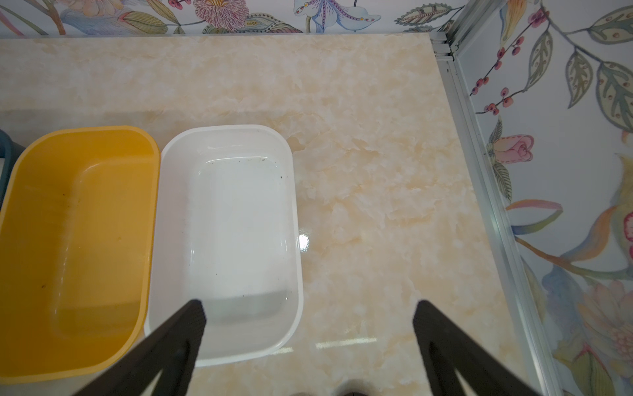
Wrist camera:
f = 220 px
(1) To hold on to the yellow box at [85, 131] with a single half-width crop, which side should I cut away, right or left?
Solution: right
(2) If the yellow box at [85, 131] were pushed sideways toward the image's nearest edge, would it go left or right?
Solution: left
